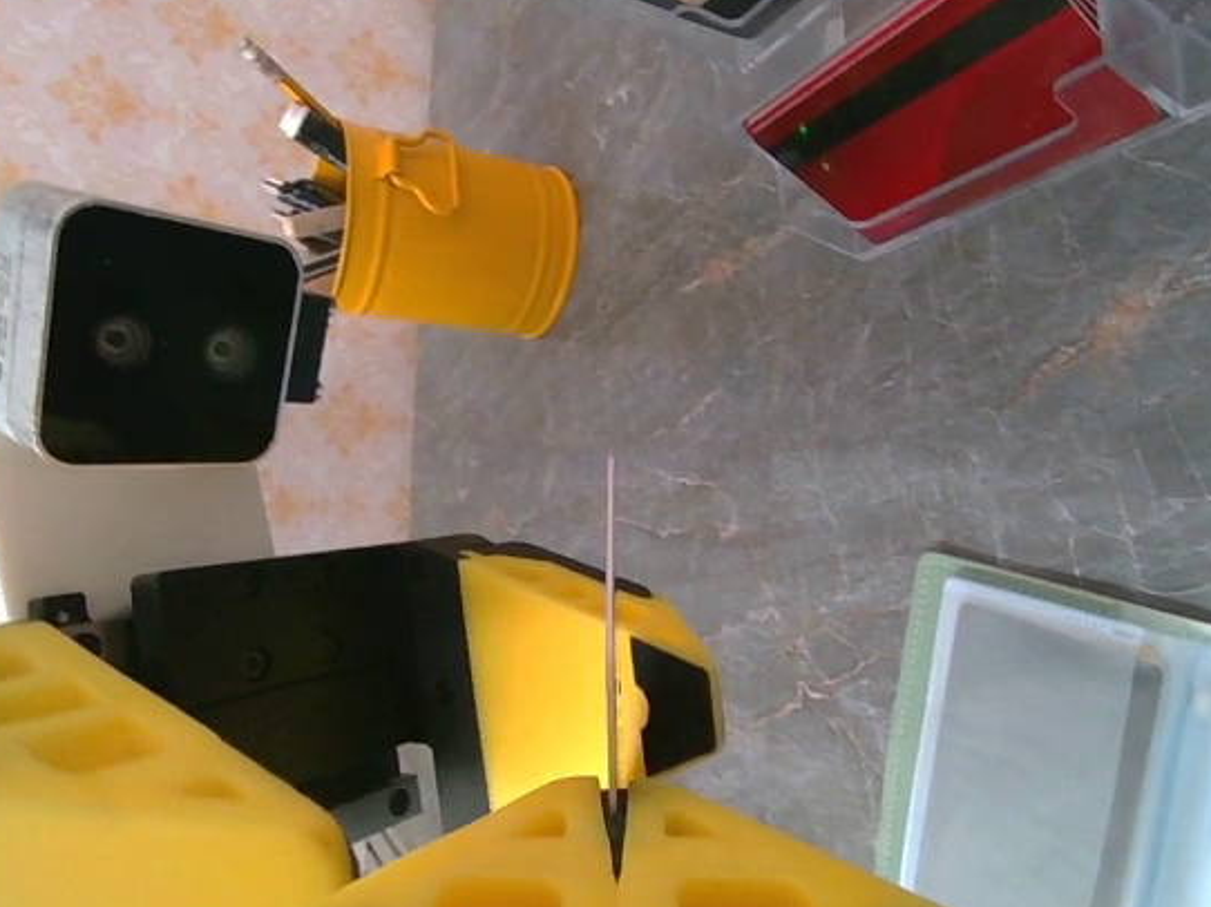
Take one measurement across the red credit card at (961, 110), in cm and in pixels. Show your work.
Physical span ≈ 8.1 cm
Edges: (830, 200), (1089, 24)
Span in pixels = √((1089 − 830)² + (200 − 24)²) = 313 px
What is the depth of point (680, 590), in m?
0.359
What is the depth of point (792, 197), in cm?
30.5
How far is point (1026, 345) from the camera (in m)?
0.226
